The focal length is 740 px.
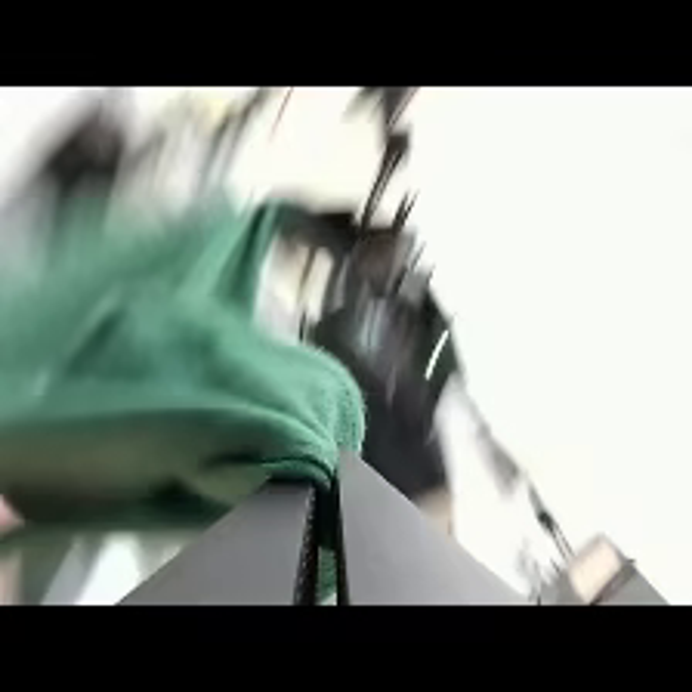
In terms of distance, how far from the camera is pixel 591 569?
1.64 meters
